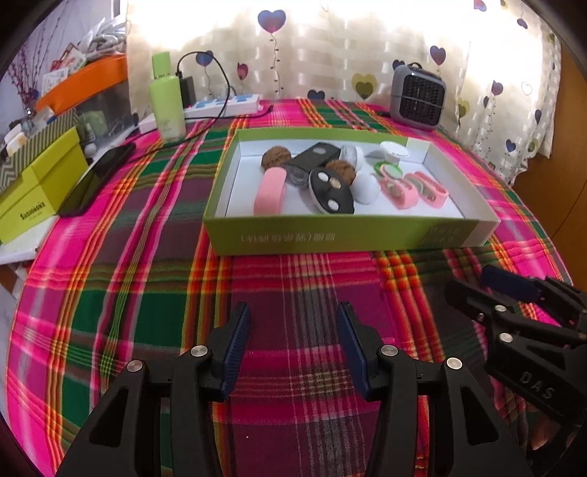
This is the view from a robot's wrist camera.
How far from the surface at x=265, y=185 is the surface at x=223, y=390?
A) 86 mm
B) 140 mm
=> B
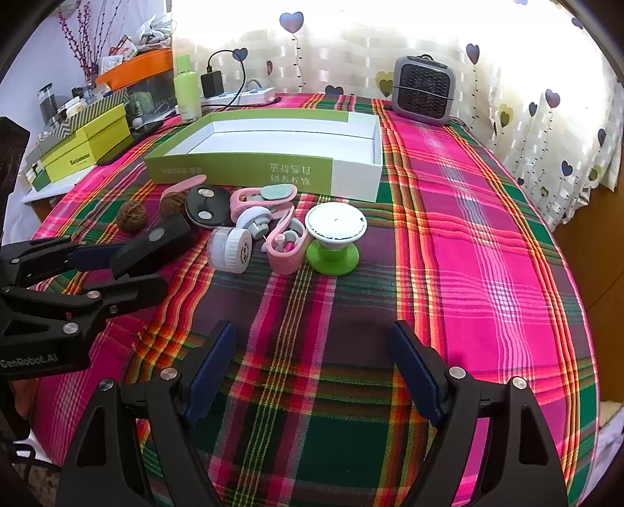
How far from the surface at x=297, y=315 is the surface at x=213, y=262?
A) 98 mm
B) 57 mm
=> B
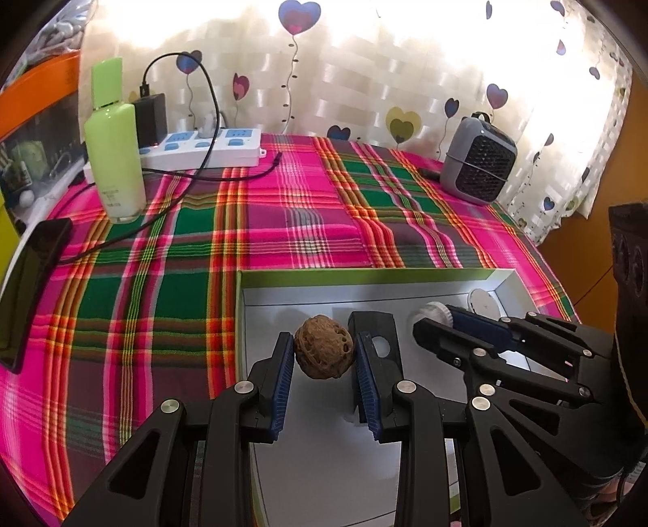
How far from the surface at x=192, y=181 is the surface at x=217, y=300?
A) 305 mm
B) 78 mm
C) 154 mm
=> C
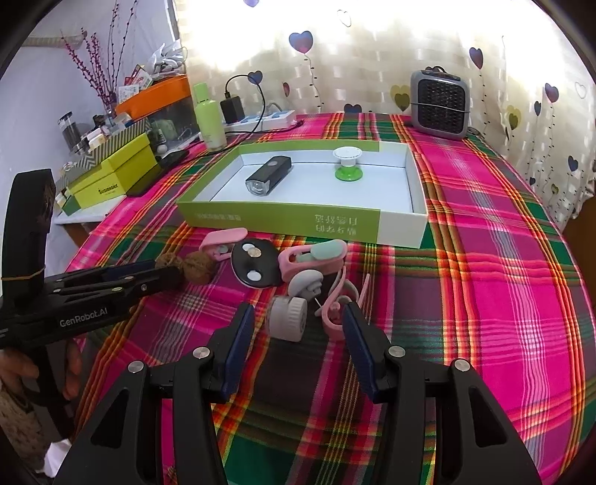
How far from the surface at x=203, y=346 is the surface at x=432, y=269?
A) 161 mm
B) 251 mm
=> A
